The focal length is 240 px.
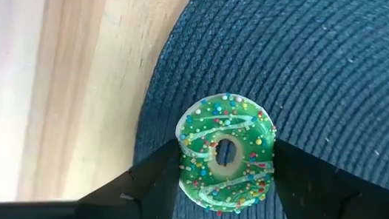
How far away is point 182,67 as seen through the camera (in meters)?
0.127

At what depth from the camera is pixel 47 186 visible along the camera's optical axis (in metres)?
0.139

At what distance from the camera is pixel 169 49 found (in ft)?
0.418

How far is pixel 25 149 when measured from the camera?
5.45 inches

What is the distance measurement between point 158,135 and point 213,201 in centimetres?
4.9

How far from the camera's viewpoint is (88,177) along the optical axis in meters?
0.138

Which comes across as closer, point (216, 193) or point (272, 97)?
point (216, 193)

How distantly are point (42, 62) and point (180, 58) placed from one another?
0.249ft

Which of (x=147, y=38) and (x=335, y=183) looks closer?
(x=335, y=183)

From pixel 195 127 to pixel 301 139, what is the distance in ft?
0.215

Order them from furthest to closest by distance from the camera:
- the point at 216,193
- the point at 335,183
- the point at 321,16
1. the point at 321,16
2. the point at 216,193
3. the point at 335,183

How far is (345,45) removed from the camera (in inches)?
4.82

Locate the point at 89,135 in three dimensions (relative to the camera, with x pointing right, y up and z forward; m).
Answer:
(-0.058, -0.015, 0.136)

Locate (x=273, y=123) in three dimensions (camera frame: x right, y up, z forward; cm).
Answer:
(4.3, -0.8, 12.8)

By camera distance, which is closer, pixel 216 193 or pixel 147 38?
pixel 216 193

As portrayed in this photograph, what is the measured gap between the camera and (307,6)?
4.79 inches

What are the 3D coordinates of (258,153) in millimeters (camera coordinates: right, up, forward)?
(26, -18, 97)

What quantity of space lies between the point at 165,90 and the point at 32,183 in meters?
0.093

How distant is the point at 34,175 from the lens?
139 millimetres

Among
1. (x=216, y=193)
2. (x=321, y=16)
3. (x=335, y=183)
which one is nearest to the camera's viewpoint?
(x=335, y=183)

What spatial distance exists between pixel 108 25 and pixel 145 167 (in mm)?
89

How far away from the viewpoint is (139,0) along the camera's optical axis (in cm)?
12.9

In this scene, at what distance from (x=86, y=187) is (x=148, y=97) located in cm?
6.3
